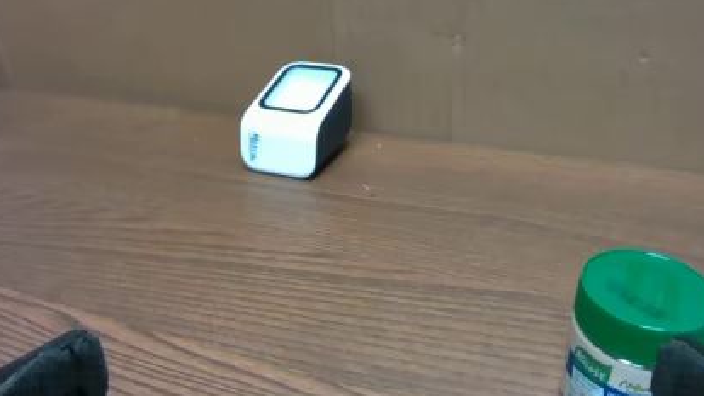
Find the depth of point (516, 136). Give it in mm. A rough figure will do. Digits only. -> 605
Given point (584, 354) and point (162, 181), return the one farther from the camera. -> point (162, 181)
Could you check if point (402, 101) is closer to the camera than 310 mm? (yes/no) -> no
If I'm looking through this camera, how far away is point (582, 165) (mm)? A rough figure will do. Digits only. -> 560
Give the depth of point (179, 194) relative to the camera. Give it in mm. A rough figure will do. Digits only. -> 556
